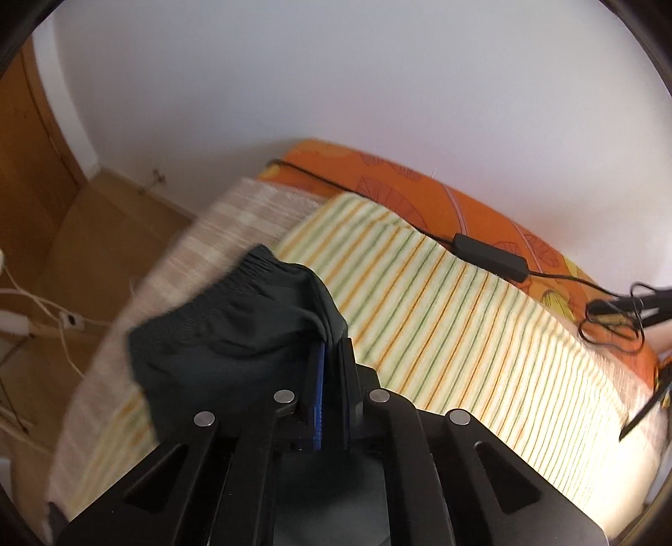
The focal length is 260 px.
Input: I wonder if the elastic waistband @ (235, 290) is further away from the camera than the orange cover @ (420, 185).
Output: no
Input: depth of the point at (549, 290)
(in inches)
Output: around 6.6 in
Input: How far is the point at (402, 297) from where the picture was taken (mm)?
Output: around 163 mm
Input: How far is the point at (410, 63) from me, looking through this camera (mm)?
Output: around 174 mm
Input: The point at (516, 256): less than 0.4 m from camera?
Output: yes
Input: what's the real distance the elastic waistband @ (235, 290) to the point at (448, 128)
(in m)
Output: around 0.246 m
